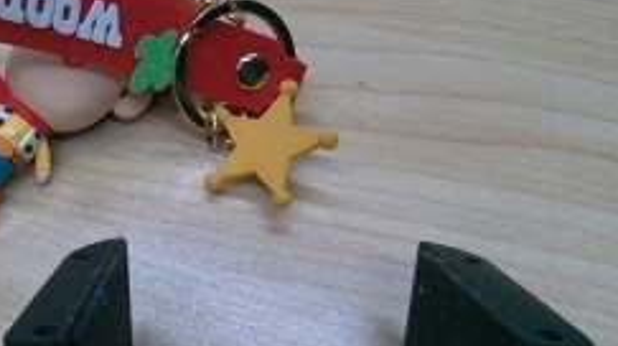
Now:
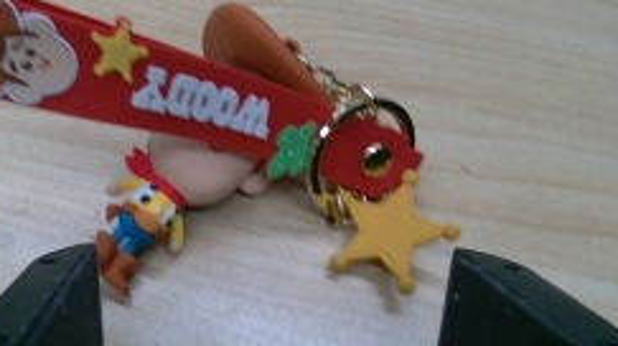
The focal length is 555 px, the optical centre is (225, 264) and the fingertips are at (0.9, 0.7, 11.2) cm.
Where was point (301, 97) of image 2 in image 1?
[157, 3]
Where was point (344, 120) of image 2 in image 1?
[204, 24]
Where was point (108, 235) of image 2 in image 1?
out of view
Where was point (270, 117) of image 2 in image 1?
[123, 24]
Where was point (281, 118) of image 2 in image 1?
[136, 26]
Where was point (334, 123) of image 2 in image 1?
[193, 28]
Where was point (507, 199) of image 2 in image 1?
[405, 113]
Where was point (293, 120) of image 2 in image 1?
[151, 29]
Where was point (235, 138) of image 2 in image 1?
[85, 49]
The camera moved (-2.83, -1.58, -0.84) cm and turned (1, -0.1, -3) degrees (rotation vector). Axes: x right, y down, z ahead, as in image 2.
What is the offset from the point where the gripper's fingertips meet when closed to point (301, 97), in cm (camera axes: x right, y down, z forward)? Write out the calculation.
In image 1: (157, 3)
Lens distortion: small
Corrected for the turn = (157, 3) rotated by (-1, 0.1, 3) degrees = (172, 12)
Shift in x = 172 − 301 = -129 px
Pixels from centre = 172 − 225 = -53 px
Depth = (focal length × move right − pixels from centre × move ahead) ÷ shift = (555 × (-2.83) − (-53) × (-0.84)) ÷ (-129) = (-1570.65 − 44.52) ÷ (-129) = -1615.17 ÷ (-129) = 12.5 cm
Right of the camera = (x − centre x) × depth ÷ focal length = (301 − 225) × 12.5 ÷ 555 = 1.7 cm
Down from the camera = (y − centre y) × depth ÷ focal length = (97 − 264) × 12.5 ÷ 555 = -3.8 cm
From the fingertips = (right, down, depth) − fingertips = (1.7, -3.8, 12.5) − (0.9, 0.7, 11.2) = (0.8, -4.5, 1.3) cm
Would the fingertips close on that exact spot? no
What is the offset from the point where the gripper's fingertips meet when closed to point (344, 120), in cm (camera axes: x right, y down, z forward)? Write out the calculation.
In image 1: (204, 24)
Lens distortion: small
Corrected for the turn = (204, 24) rotated by (-1, 0.1, 3) degrees = (217, 35)
Shift in x = 217 − 344 = -127 px
Pixels from centre = 217 − 225 = -8 px
Depth = (focal length × move right − pixels from centre × move ahead) ÷ shift = (555 × (-2.83) − (-8) × (-0.84)) ÷ (-127) = (-1570.65 − 6.72) ÷ (-127) = -1577.37 ÷ (-127) = 12.4 cm
Right of the camera = (x − centre x) × depth ÷ focal length = (344 − 225) × 12.4 ÷ 555 = 2.7 cm
Down from the camera = (y − centre y) × depth ÷ focal length = (120 − 264) × 12.4 ÷ 555 = -3.2 cm
From the fingertips = (right, down, depth) − fingertips = (2.7, -3.2, 12.4) − (0.9, 0.7, 11.2) = (1.8, -3.9, 1.2) cm
Would the fingertips close on that exact spot? no
